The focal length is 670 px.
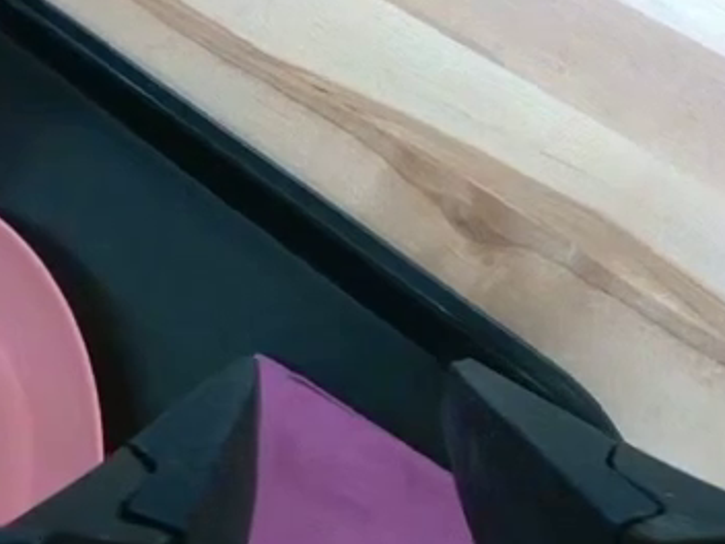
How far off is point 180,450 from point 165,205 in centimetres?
21.2

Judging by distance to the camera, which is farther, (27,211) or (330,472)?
(27,211)

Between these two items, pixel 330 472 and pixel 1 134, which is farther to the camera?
pixel 1 134

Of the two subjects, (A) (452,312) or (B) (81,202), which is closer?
(A) (452,312)

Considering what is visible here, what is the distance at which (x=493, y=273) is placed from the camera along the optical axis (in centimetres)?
25.1

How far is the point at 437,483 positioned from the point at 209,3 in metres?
0.22

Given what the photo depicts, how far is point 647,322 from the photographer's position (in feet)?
0.79

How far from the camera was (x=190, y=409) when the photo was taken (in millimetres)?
83

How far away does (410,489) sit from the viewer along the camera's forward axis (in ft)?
0.75

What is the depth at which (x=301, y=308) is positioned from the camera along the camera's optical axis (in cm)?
25.4

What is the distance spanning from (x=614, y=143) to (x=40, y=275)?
0.22 meters

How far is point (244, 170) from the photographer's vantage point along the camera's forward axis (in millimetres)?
250

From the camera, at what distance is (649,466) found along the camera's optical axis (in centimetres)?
7.4

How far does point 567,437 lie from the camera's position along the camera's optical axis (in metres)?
0.08

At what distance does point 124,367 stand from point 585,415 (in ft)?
0.56

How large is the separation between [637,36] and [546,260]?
0.09 metres

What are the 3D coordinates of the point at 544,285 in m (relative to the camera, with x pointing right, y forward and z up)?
(0.065, 0.248, -0.005)

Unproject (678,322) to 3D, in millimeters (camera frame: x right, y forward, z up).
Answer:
(108, 240, -18)

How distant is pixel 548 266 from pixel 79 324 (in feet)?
0.61

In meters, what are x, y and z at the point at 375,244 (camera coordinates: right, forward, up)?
(0.004, 0.238, 0.010)

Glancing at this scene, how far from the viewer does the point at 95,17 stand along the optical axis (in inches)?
11.50
